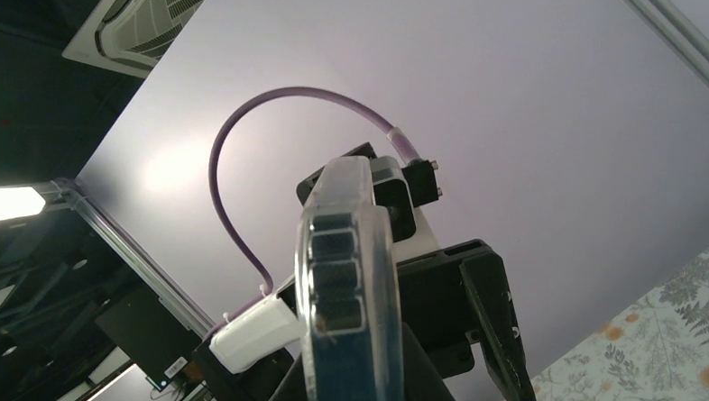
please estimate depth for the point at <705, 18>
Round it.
approximately 23in
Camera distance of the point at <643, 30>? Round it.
approximately 25in
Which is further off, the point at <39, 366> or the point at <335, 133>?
the point at <39, 366>
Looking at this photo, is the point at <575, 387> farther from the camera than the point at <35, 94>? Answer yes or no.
no
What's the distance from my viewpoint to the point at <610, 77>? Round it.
approximately 26in
